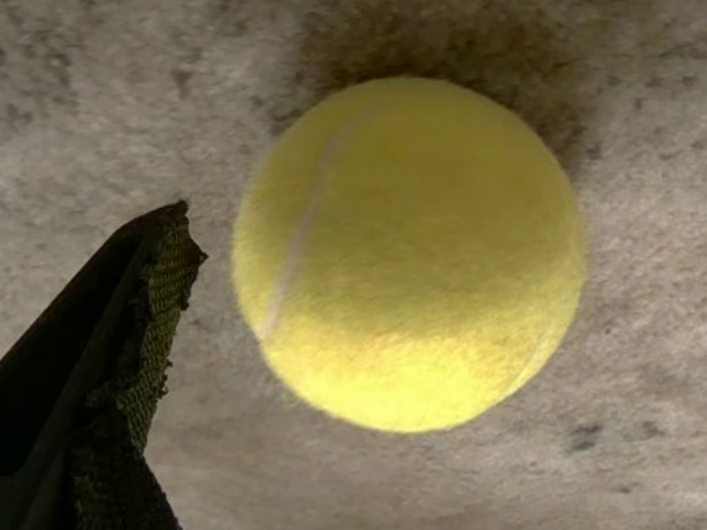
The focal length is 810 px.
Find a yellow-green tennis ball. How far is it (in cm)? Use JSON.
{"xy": [409, 224], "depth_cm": 12.8}
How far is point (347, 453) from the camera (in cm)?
30.3
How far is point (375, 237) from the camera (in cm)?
12.8
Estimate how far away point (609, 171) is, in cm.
17.7
